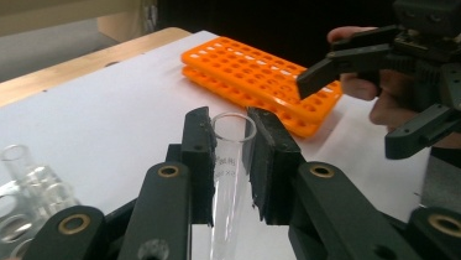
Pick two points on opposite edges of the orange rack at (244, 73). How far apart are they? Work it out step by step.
Physical size ~ 23.9 cm
Edge pixels: (186, 51), (328, 113)
Apparent size = sqrt((328 - 186)**2 + (113 - 51)**2) = 155 px
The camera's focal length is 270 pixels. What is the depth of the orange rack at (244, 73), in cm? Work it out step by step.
Distance = focal length * physical size / apparent size = 270 * 23.9 / 155 = 41.6 cm
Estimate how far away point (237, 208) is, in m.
0.10
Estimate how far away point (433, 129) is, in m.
0.17
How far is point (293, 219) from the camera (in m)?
0.08
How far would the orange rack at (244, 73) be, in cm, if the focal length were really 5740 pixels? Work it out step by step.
Distance = focal length * physical size / apparent size = 5740 * 23.9 / 155 = 885.1 cm
